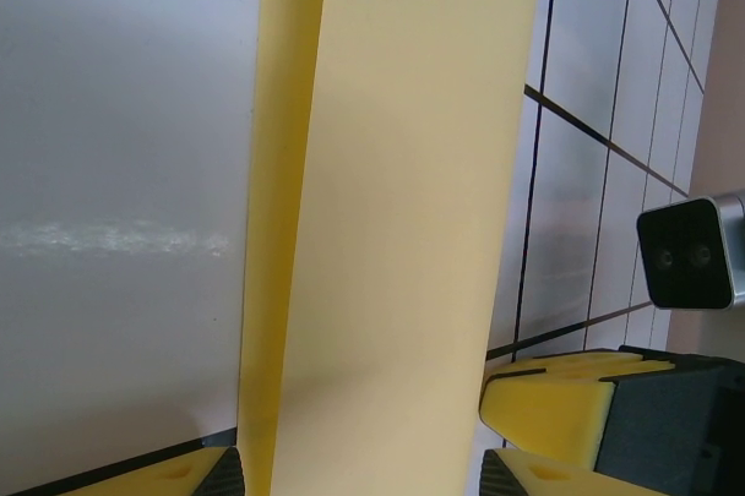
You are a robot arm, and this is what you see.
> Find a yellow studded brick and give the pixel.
This image doesn't seem to have a yellow studded brick in it.
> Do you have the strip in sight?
yes
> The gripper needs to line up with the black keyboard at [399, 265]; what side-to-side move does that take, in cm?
This image doesn't seem to have a black keyboard in it.
